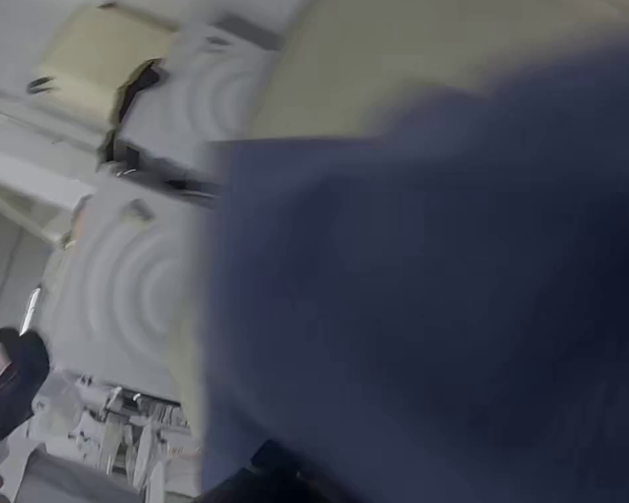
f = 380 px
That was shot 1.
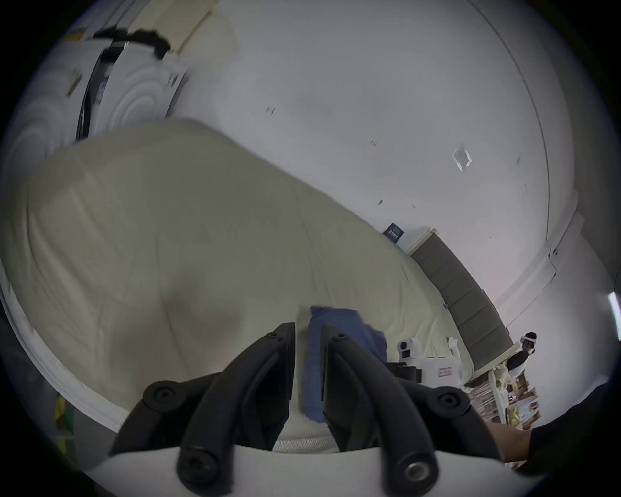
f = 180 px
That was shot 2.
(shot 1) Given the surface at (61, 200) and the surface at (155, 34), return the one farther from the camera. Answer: Looks like the surface at (61, 200).
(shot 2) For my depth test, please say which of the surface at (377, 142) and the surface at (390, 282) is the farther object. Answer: The surface at (377, 142) is farther.
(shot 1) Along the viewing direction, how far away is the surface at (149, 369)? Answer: It's about 0.96 metres away.
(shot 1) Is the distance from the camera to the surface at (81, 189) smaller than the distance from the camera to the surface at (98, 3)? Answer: No
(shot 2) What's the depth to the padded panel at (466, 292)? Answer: Somewhere near 0.91 metres.
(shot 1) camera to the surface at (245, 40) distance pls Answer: Roughly 1.20 metres from the viewpoint.
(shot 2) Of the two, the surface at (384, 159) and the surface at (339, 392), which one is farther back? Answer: The surface at (384, 159) lies farther out.
